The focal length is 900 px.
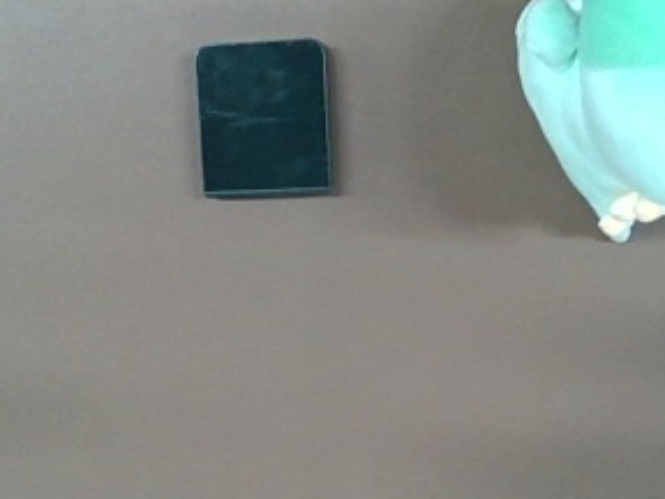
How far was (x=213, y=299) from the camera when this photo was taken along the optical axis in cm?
52.3

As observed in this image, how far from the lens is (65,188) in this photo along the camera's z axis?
52.1 centimetres

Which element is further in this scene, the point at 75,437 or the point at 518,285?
the point at 75,437

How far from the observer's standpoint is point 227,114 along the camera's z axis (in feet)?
1.621

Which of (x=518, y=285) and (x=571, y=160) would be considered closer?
(x=571, y=160)

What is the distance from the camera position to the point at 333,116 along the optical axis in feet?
1.651

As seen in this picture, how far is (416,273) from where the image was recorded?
51.2 centimetres

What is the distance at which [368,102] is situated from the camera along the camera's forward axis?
50.1 cm

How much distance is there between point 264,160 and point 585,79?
0.192 metres

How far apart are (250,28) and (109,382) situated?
0.225m

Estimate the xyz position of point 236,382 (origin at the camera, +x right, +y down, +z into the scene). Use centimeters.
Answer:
(-5.7, 7.9, 52.9)

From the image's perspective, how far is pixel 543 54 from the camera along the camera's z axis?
421 mm

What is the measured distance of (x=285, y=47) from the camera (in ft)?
1.596

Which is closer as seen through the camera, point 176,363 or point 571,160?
point 571,160

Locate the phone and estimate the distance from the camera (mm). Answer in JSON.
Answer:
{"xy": [264, 118], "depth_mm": 493}

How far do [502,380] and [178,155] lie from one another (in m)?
0.226

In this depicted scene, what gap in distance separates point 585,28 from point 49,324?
1.142ft

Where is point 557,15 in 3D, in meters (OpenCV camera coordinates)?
(0.102, -0.106, 0.411)
